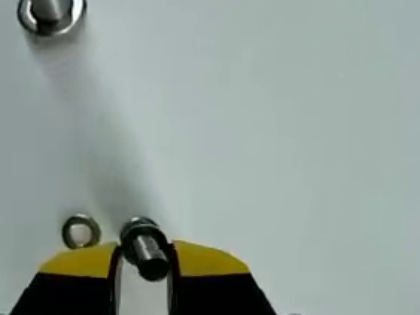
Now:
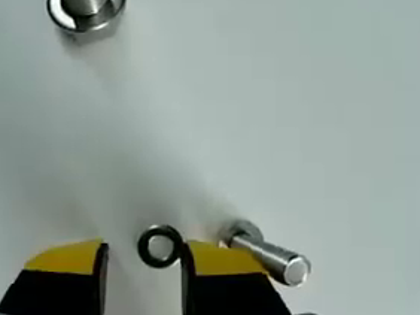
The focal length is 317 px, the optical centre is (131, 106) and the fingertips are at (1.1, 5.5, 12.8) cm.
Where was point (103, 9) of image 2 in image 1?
[65, 17]
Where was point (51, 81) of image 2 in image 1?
[14, 75]
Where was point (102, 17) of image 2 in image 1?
[64, 23]
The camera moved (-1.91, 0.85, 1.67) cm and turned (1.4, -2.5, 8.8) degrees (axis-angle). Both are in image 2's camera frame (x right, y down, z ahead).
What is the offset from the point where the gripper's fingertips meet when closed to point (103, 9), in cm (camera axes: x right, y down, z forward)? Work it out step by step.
Same point in image 1: (65, 17)
Lens distortion: small
Corrected for the turn = (65, 17) rotated by (-1.4, 2.5, -8.8) degrees = (68, 36)
Parallax in x = 68 - 103 = -35 px
Pixels from centre = 68 - 131 = -63 px
Depth = (focal length * move right - pixels from centre * move ahead) / parallax = (317 * (-1.91) - (-63) * 1.67) / (-35) = (-605.47 - (-105.21)) / (-35) = -500.26 / (-35) = 14.3 cm
Right of the camera = (x - centre x) * depth / focal length = (103 - 131) * 14.3 / 317 = -1.3 cm
Down from the camera = (y - centre y) * depth / focal length = (9 - 106) * 14.3 / 317 = -4.4 cm
From the fingertips = (right, down, depth) - fingertips = (-1.3, -4.4, 14.3) - (1.1, 5.5, 12.8) = (-2.4, -9.9, 1.5) cm
Would closing now pinch that exact spot? no
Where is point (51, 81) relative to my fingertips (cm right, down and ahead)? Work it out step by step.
Same point in image 1: (14, 75)
Lens distortion: too large to triangulate
Depth by eye ~ 14.4 cm
Right of the camera = (x - centre x) * depth / focal length = (51 - 131) * 14.4 / 317 = -3.6 cm
Down from the camera = (y - centre y) * depth / focal length = (81 - 106) * 14.4 / 317 = -1.1 cm
From the fingertips = (right, down, depth) - fingertips = (-3.6, -1.1, 14.4) - (1.1, 5.5, 12.8) = (-4.7, -6.6, 1.6) cm
Would closing now pinch that exact spot? no
